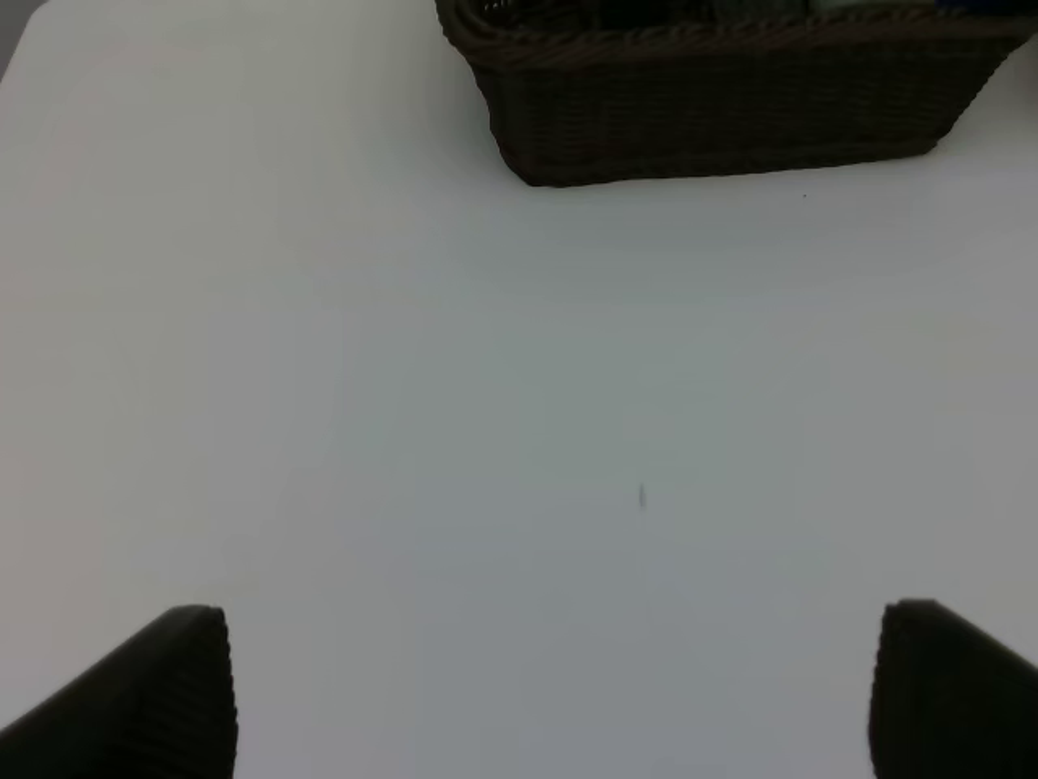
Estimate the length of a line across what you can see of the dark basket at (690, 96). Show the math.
True size ≈ 23.9 cm
Edge pixels: (484, 93), (975, 93)
Apparent size = 975 - 484 = 491 px
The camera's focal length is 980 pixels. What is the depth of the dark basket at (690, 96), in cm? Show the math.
Distance = focal length × true size / apparent size = 980 × 23.9 / 491 = 47.7 cm
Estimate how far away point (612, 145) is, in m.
0.494
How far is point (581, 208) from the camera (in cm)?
51.8
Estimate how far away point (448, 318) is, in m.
0.476
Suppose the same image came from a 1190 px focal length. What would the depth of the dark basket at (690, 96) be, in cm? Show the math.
Distance = focal length × true size / apparent size = 1190 × 23.9 / 491 = 57.9 cm
